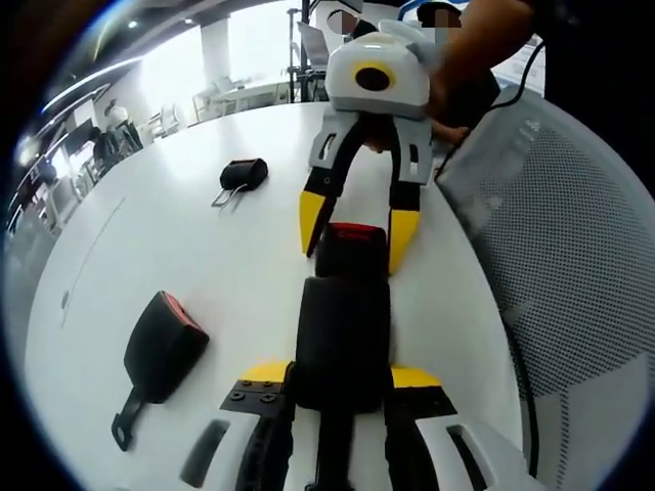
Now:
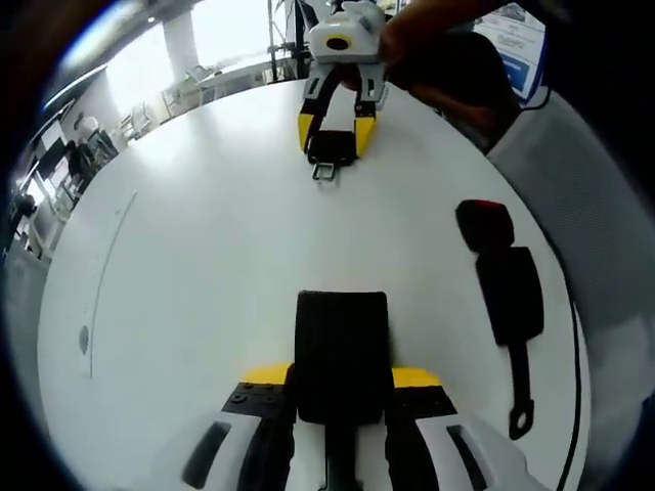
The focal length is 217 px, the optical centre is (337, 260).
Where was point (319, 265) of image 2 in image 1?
[183, 271]
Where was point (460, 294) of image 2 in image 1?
[283, 323]
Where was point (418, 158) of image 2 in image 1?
hidden
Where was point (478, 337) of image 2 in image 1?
hidden
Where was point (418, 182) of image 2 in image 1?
hidden
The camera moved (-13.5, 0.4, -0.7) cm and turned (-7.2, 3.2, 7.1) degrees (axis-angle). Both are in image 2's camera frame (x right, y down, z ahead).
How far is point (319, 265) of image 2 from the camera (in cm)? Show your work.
Match in image 1: (183, 271)
Lens distortion: too large to triangulate
Estimated depth ~ 16.2 cm
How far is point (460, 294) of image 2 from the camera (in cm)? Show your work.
Match in image 1: (283, 323)
Lens distortion: too large to triangulate
Estimated depth ~ 14.8 cm
